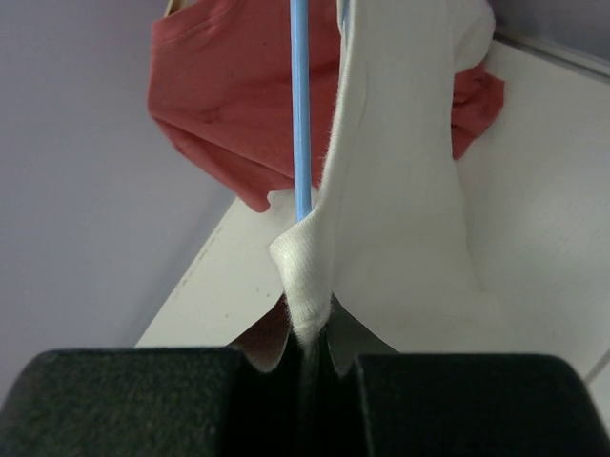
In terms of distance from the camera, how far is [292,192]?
2.255 feet

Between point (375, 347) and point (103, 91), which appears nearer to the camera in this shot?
point (375, 347)

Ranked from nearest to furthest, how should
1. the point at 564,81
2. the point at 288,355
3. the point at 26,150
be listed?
the point at 288,355 → the point at 564,81 → the point at 26,150

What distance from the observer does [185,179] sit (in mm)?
709

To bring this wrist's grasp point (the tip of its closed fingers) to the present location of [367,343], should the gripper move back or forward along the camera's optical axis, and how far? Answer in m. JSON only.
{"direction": "back", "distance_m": 0.064}

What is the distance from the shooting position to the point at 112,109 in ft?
1.82

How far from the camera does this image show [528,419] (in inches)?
1.18

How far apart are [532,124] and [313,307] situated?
0.50 metres

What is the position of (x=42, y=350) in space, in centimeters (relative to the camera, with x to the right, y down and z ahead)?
(-56.0, 24.2, 76.7)

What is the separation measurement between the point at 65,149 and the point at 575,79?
70.4 centimetres

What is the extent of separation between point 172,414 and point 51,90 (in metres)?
0.61

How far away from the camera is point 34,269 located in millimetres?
644

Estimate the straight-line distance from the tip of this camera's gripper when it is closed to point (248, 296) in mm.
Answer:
574

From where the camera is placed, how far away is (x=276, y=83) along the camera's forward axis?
1.706ft

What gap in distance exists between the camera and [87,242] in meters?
0.67

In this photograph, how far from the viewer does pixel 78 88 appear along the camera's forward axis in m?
0.51

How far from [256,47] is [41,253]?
0.51 metres

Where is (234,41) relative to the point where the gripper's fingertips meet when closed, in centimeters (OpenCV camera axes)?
(-8.7, -23.8, 27.4)

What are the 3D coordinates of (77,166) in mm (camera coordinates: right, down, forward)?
(-365, -106, 576)

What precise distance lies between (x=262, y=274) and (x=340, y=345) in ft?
2.03

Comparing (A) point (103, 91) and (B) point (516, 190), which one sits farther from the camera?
(A) point (103, 91)

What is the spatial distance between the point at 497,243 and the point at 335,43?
0.34m

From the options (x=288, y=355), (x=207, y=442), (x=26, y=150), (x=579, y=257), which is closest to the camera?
(x=207, y=442)

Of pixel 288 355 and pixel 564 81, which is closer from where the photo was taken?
pixel 288 355

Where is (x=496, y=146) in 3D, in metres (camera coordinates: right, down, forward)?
(0.247, -0.119, 0.500)

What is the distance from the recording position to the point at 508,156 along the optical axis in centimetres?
48.9

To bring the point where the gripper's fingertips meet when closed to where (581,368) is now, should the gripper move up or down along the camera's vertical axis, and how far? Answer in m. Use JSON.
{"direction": "down", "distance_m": 0.128}
